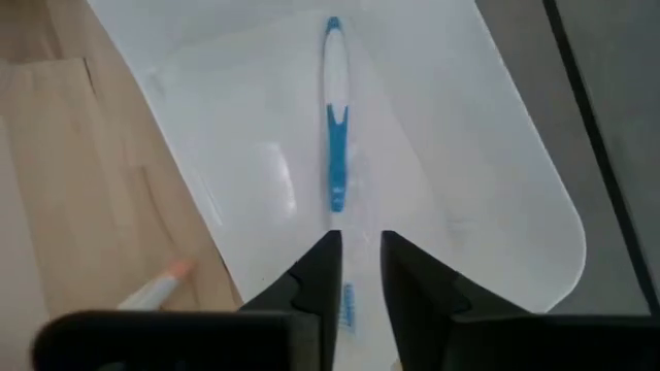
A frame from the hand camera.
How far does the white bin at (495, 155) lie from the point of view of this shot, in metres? 0.158
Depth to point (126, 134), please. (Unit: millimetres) 172
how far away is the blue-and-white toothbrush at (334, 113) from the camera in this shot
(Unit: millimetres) 195
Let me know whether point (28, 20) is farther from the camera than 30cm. no
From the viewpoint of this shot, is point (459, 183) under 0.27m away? yes
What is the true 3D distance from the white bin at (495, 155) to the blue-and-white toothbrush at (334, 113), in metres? 0.089
